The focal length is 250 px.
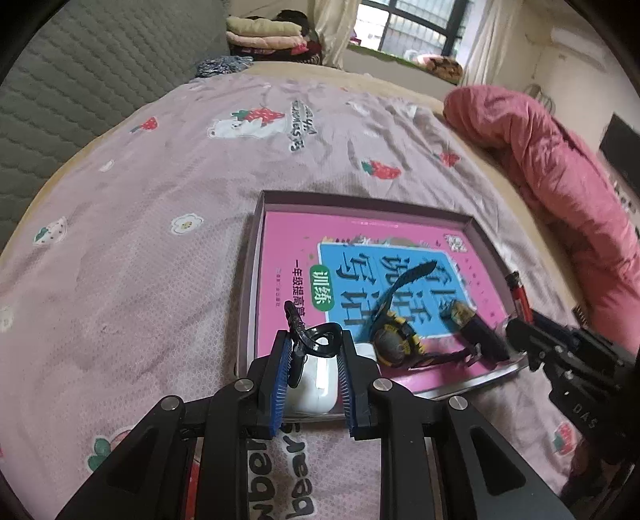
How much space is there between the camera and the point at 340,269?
239mm

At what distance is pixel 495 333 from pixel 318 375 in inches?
7.03

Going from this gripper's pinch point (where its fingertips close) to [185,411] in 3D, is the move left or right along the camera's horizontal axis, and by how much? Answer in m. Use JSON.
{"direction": "left", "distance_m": 0.043}

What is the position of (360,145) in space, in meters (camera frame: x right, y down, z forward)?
(0.081, -0.235, 0.405)

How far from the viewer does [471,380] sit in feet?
0.591

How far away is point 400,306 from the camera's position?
22.1 centimetres

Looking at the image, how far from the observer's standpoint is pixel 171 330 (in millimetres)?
170

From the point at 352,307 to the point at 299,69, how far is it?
52.74 inches

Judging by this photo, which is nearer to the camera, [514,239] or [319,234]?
[319,234]

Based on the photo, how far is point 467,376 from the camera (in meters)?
0.183

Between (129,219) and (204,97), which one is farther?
(204,97)

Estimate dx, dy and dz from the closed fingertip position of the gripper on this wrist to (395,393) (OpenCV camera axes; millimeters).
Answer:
(26, 4, -60)

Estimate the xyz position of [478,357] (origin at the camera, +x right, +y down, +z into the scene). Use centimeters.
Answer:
(14.3, 7.4, 17.5)

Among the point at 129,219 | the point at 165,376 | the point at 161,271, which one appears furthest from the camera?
the point at 129,219

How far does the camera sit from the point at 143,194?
24.8 cm

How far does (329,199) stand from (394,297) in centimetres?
13.3

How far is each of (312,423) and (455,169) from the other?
0.545m

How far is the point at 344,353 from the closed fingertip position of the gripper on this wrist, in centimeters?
3.5

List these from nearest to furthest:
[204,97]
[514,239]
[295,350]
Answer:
[295,350], [514,239], [204,97]

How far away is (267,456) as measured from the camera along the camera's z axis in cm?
13.1

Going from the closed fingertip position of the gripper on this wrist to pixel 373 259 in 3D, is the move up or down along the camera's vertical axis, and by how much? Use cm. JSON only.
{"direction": "up", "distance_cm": 5.1}

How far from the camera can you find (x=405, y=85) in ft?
6.481

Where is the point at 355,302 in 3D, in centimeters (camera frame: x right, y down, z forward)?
(3.5, 2.5, 21.8)

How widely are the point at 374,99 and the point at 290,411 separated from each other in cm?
84.9

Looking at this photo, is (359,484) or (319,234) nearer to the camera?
(359,484)

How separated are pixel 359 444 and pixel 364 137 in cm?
49.4

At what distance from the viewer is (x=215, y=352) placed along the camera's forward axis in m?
0.171
